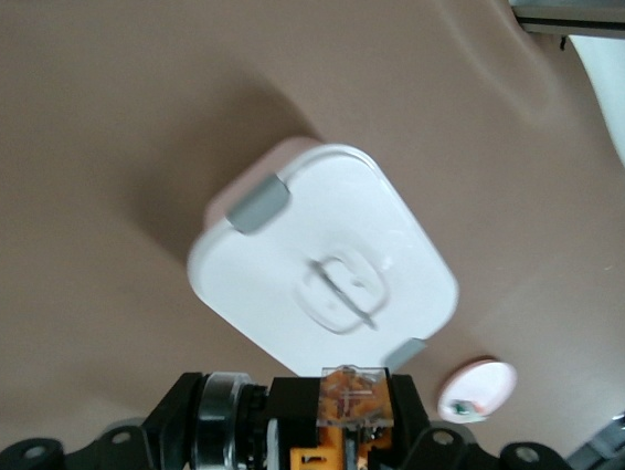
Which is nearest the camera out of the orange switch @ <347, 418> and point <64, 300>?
the orange switch @ <347, 418>
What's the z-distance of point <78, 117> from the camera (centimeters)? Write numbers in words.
forty-nine centimetres
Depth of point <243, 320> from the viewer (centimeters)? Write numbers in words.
forty-nine centimetres
